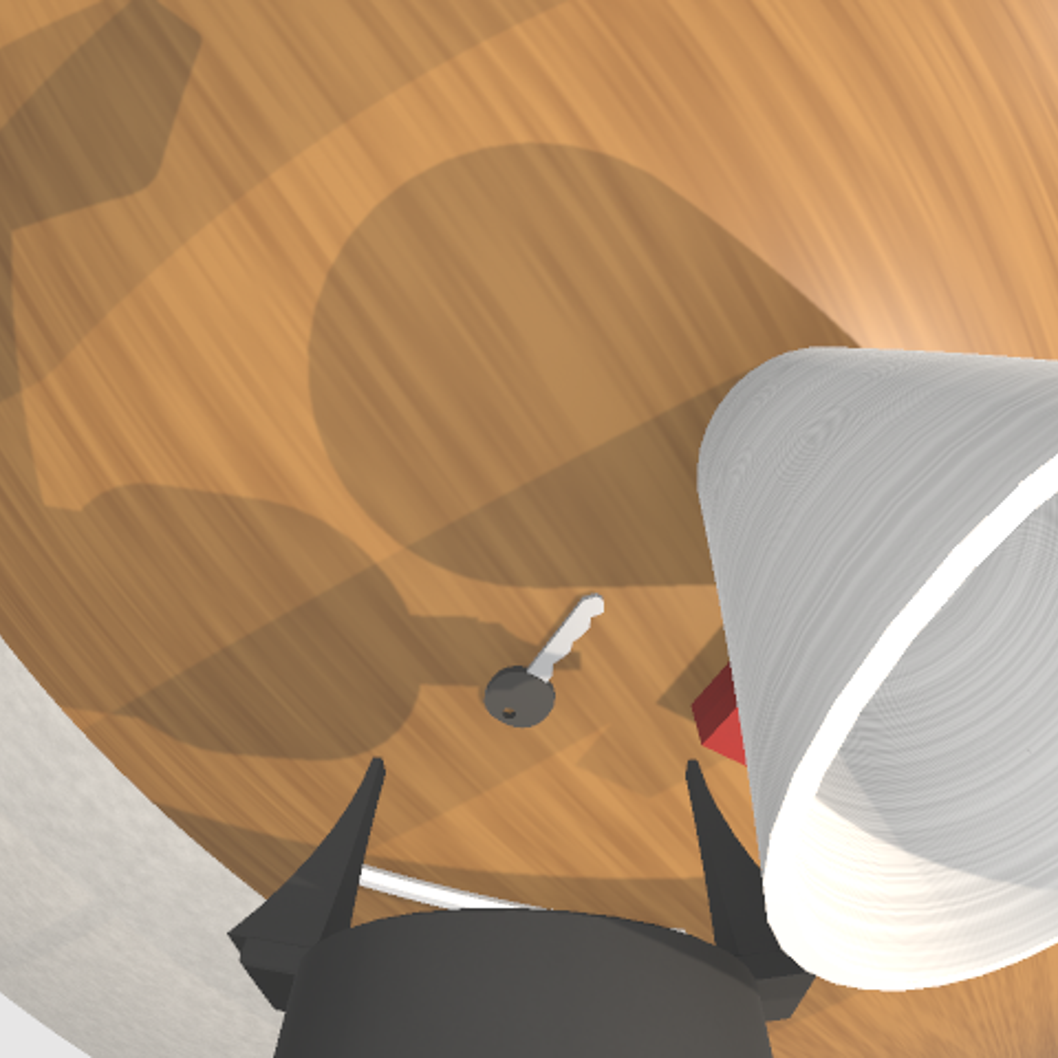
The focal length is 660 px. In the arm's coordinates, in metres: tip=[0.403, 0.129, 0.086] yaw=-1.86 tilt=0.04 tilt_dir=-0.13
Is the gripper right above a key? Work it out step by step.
Key: pixel (534, 679)
Going straight down, the gripper lands at: (538, 675)
Error right in the image ≈ -0.002 m
Error up in the image ≈ -0.002 m
Image right, in the arm's axes = (cos(yaw), sin(yaw)) = (cos(-1.86), sin(-1.86)) = (-0.285, -0.958)
Image up, in the arm's axes = (-sin(yaw), cos(yaw)) = (0.958, -0.285)
Move = error right × image right + error up × image up = -0.002 × (-0.285, -0.958) + (-0.002) × (0.958, -0.285) = (-0.001, 0.002) m
Goal = tip + move = (0.403, 0.129) + (-0.001, 0.002) = (0.402, 0.131) m
Length of the move = √((-0.001)² + 0.002²) = 0.002 m
Lined up (within 0.02 m)? 0.002 < 0.02, so yes
